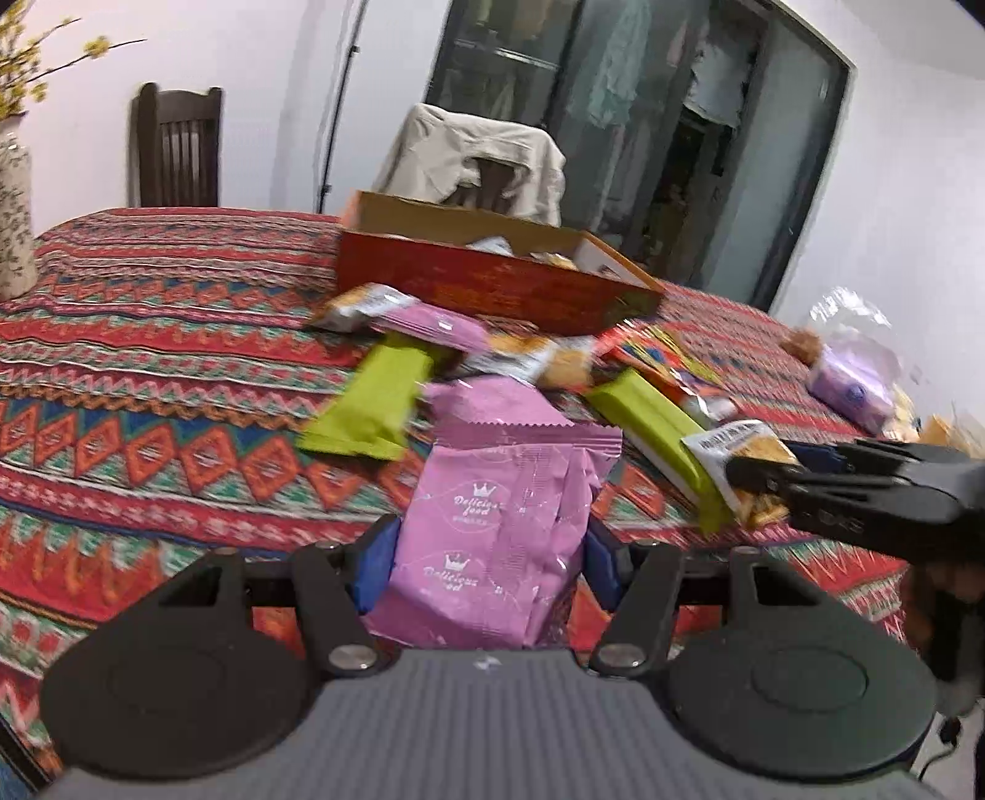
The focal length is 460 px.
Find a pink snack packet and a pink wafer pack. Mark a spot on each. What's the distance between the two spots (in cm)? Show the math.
Pink snack packet: pixel (422, 320), depth ≈ 29.4 cm
Pink wafer pack: pixel (497, 515), depth ≈ 13.4 cm
Offset across the image ≈ 10.1 cm
Depth offset = 29.4 − 13.4 = 16.0 cm
Total distance = √(offset across the image² + depth offset²) = √(10.1² + 16.0²) = 18.9 cm
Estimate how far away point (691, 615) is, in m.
0.186
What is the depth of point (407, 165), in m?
1.132
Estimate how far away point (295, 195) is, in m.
1.653
